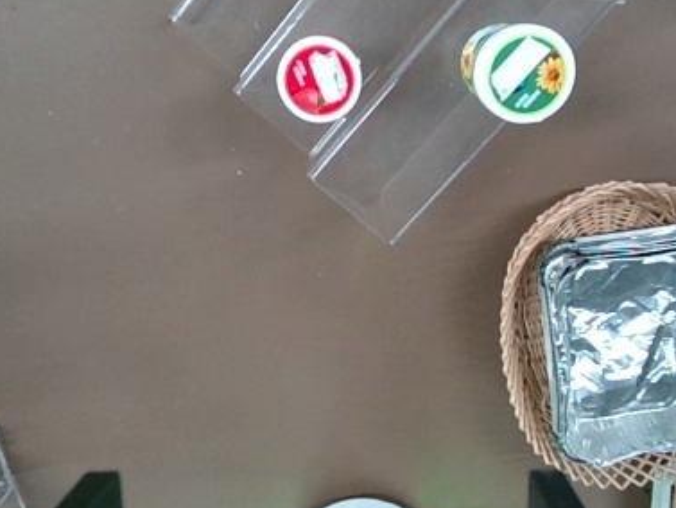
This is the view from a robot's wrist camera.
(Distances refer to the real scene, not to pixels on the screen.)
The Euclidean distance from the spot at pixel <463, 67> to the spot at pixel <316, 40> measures 11.2 cm.
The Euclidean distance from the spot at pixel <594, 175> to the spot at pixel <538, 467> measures 31.1 cm.
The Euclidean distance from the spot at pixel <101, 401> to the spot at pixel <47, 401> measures 5.0 cm.
